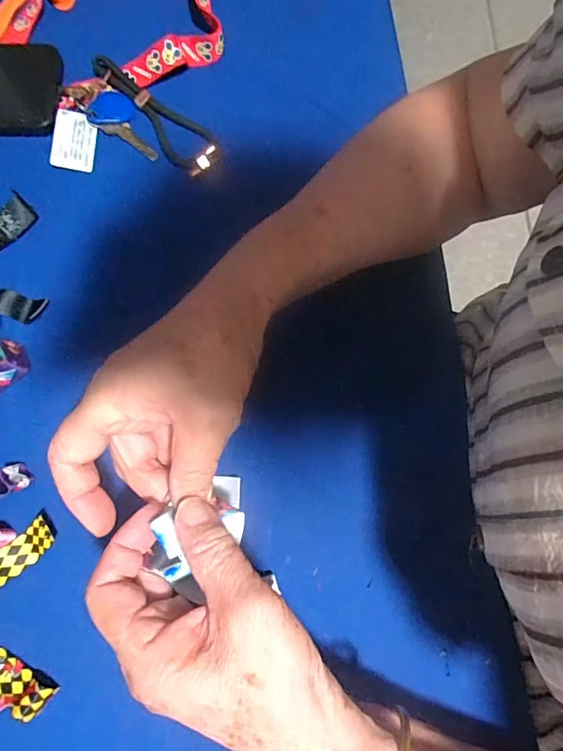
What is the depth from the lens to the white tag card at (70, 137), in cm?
36.1
